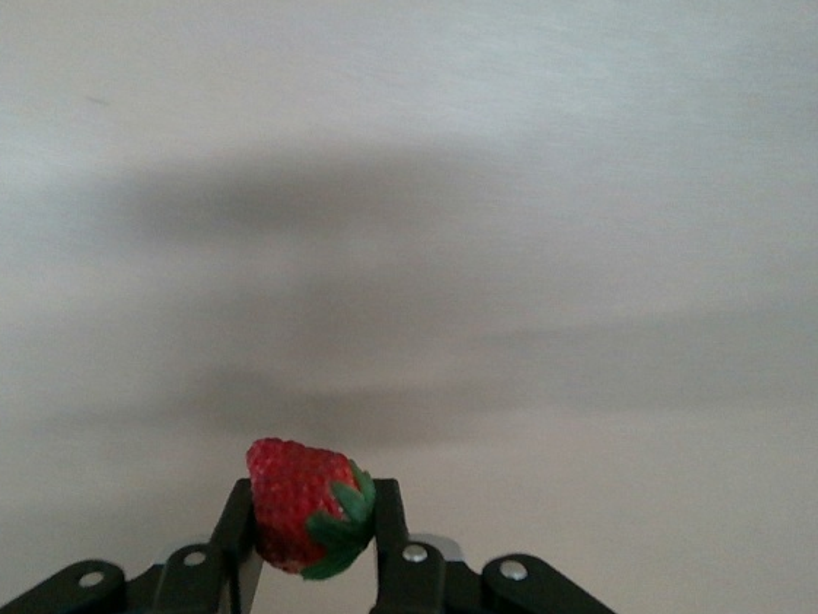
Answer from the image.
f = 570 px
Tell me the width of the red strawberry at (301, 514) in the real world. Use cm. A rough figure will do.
approx. 3 cm

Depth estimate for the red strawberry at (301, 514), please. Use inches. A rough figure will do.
approx. 5 in

